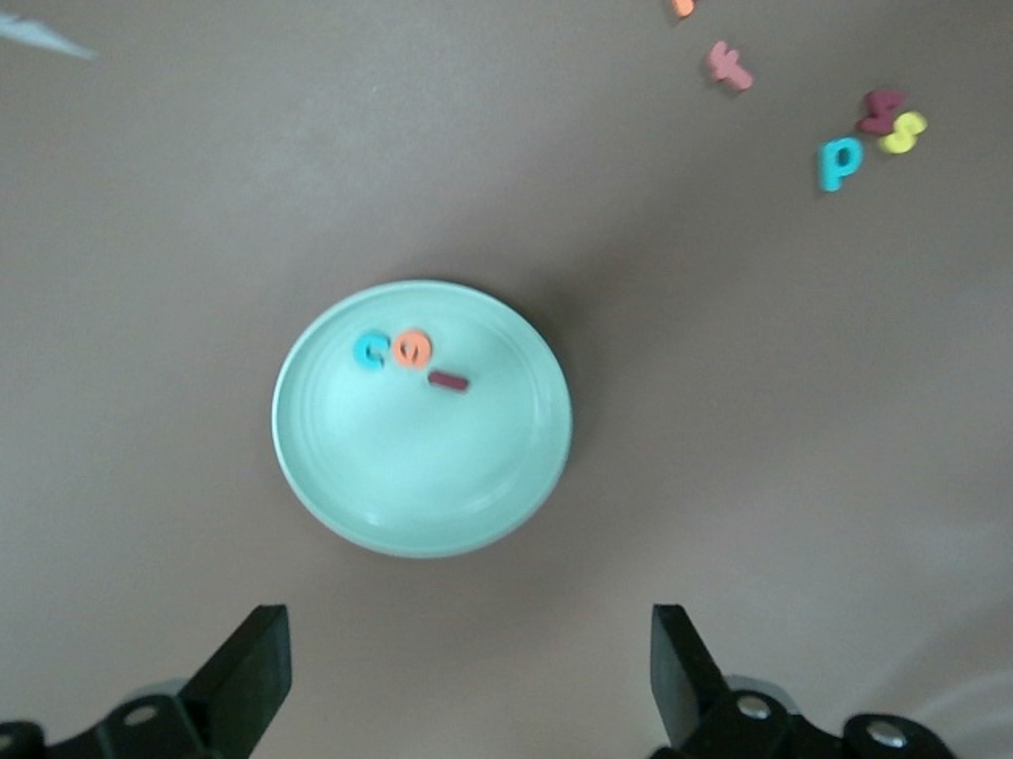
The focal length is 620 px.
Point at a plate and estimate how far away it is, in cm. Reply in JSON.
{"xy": [413, 467], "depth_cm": 43.6}
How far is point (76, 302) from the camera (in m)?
0.383
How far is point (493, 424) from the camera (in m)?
0.431
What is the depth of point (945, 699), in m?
0.576
